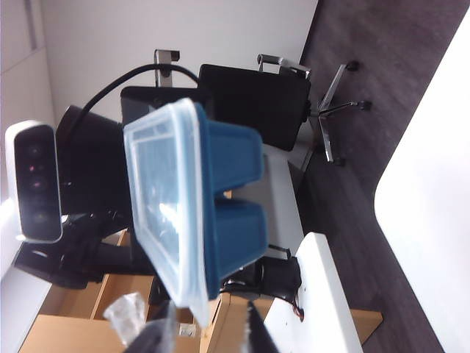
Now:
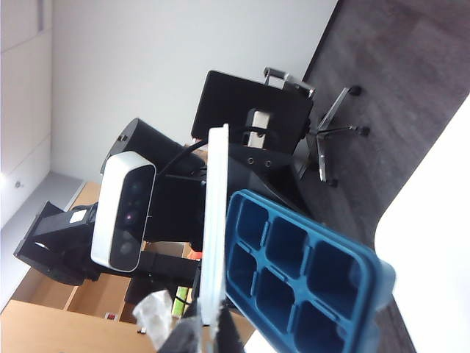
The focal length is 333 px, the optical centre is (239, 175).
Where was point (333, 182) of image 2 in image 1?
[340, 162]
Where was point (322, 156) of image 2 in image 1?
[326, 136]
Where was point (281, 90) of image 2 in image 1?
[277, 74]
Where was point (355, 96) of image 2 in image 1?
[353, 72]
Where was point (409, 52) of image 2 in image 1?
[402, 18]
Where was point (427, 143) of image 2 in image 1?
hidden
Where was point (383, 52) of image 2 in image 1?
[376, 22]
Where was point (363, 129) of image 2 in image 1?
[364, 103]
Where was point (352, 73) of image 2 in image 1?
[348, 49]
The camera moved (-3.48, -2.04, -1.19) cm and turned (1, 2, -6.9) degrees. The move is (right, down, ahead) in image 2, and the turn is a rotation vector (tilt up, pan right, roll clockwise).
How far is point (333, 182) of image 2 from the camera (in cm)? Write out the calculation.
Match in image 1: (340, 162)
Lens distortion: small
Without the rotation = (340, 162) rotated by (-1, -2, 6.9) degrees = (328, 179)
Shift in x = 328 - 333 = -5 px, too small to triangulate
Depth by eye ~ 220.3 cm
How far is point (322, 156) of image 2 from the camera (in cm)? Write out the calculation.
Match in image 1: (326, 136)
Lens distortion: small
Without the rotation = (326, 136) rotated by (-1, -2, 6.9) degrees = (317, 152)
Shift in x = 317 - 322 = -5 px, too small to triangulate
Depth by eye ~ 234.2 cm
